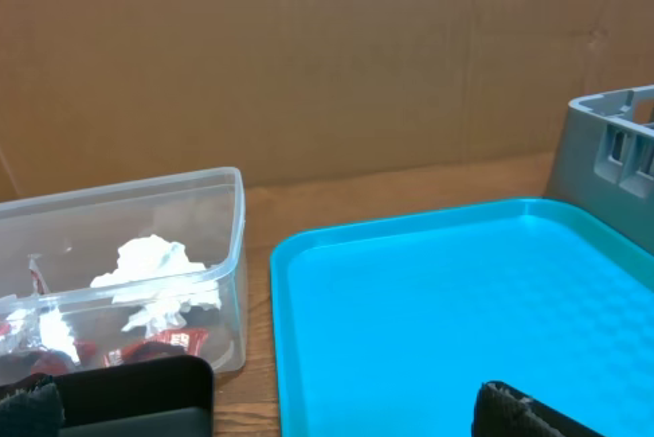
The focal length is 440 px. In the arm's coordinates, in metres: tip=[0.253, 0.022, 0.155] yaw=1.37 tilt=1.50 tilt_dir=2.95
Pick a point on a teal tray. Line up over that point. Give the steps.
Teal tray: at (447, 300)
Going straight down, the gripper lands: below the picture
Error right in the picture ~ 0.124 m
Error up in the picture ~ 0.216 m
Picture right, in the arm's axes = (cos(yaw), sin(yaw)) = (cos(1.37), sin(1.37)) = (0.199, 0.980)
Picture up, in the arm's axes = (-sin(yaw), cos(yaw)) = (-0.980, 0.199)
Move = error right * picture right + error up * picture up = 0.124 * (0.199, 0.980) + 0.216 * (-0.980, 0.199) = (-0.187, 0.165) m
Goal = tip + move = (0.253, 0.022) + (-0.187, 0.165) = (0.066, 0.187) m
Distance to move = sqrt((-0.187)**2 + 0.165**2) = 0.249 m
Lined up to begin with (within 0.02 m)? 0.249 >= 0.02, so no
